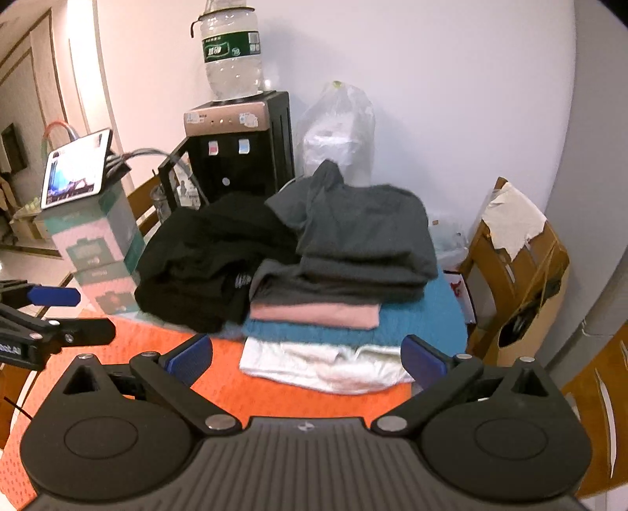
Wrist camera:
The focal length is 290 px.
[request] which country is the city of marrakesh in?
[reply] morocco
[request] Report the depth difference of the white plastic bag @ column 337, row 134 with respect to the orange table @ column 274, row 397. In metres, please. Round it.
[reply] Around 0.19 metres, I think.
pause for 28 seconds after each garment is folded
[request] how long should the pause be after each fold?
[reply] 28 seconds
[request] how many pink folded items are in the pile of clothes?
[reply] there's one pink folded item in the pile.
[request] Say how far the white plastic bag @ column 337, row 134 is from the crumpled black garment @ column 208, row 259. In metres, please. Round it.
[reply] Straight line: 0.44 metres.
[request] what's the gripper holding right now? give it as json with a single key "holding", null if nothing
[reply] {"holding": null}
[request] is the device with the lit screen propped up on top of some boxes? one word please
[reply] yes
